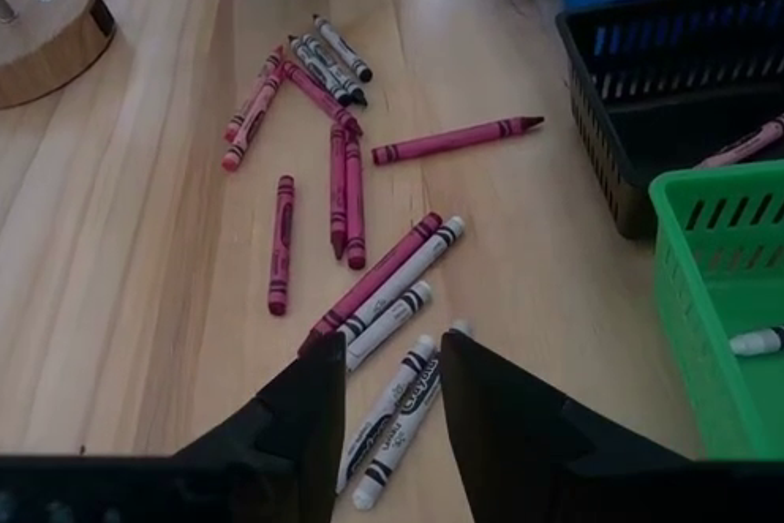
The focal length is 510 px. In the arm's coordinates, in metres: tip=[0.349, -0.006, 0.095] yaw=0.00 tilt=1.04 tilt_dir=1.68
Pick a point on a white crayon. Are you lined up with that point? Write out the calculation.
White crayon: pixel (394, 419)
Where the gripper would land, going straight down: (433, 488)
Error right in the image ≈ -0.012 m
Error up in the image ≈ 0.025 m
Image right, in the arm's axes = (cos(yaw), sin(yaw)) = (cos(0.00), sin(0.00)) = (1.000, 0.000)
Image up, in the arm's axes = (-sin(yaw), cos(yaw)) = (0.000, 1.000)
Move = error right × image right + error up × image up = -0.012 × (1.000, 0.000) + 0.025 × (0.000, 1.000) = (-0.012, 0.025) m
New position = tip + move = (0.349, -0.006) + (-0.012, 0.025) = (0.337, 0.019) m
Distance to move = √((-0.012)² + 0.025²) = 0.028 m
Lined up (within 0.02 m)? 0.028 ≥ 0.02, so no
